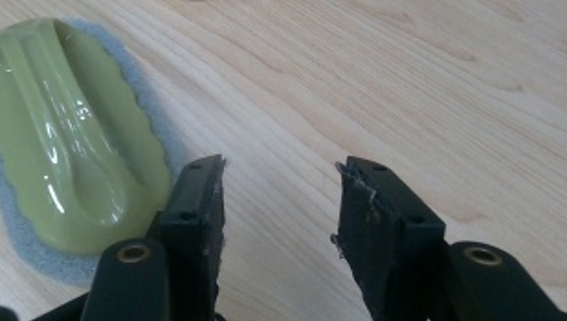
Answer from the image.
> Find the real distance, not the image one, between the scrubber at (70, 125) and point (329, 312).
13.5 centimetres
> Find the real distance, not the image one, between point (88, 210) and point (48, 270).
3.2 centimetres
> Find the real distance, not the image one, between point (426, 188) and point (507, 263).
15.3 centimetres
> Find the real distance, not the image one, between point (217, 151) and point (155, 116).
3.8 centimetres
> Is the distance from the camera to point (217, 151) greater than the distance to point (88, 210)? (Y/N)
Y
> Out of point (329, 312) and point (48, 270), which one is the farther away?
point (329, 312)
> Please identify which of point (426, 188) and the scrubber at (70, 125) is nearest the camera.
the scrubber at (70, 125)
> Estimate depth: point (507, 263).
7.2 centimetres
